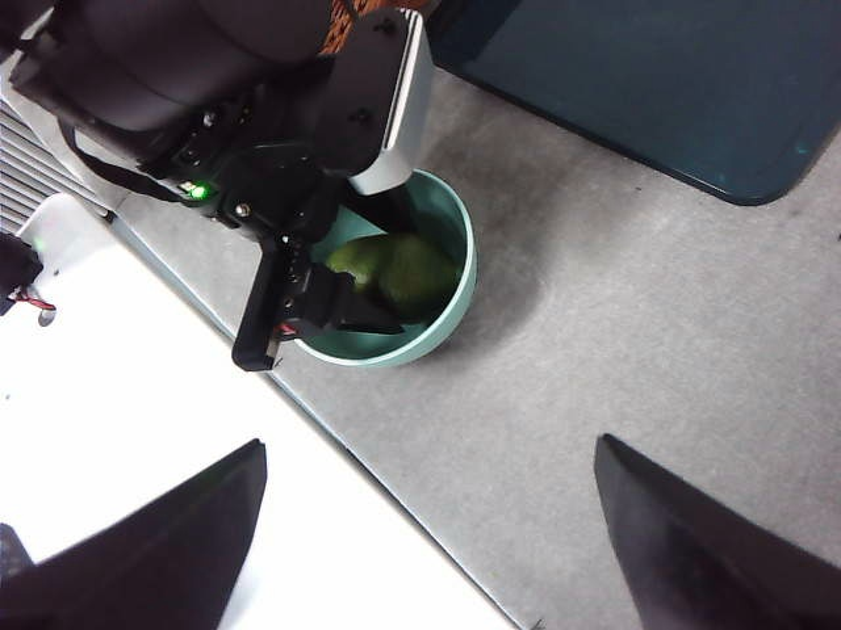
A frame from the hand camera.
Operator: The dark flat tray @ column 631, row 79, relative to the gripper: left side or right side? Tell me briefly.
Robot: Going by the photo, right.
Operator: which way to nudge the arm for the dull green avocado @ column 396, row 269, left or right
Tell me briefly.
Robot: Left.
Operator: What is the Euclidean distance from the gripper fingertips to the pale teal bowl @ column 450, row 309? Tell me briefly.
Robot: Around 17.0 centimeters to the pale teal bowl @ column 450, row 309.
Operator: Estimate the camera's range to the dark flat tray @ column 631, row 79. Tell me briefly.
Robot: I'd estimate 36.4 centimeters.
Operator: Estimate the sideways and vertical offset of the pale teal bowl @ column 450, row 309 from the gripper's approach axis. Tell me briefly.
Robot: Move the gripper 0.9 centimeters right and 3.1 centimeters down.
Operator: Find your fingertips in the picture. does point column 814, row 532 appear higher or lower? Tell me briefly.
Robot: Point column 814, row 532 is lower in the picture.
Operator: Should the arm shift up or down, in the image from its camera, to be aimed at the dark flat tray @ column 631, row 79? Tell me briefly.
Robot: The answer is up.
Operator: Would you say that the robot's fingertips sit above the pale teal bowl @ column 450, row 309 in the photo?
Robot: No.
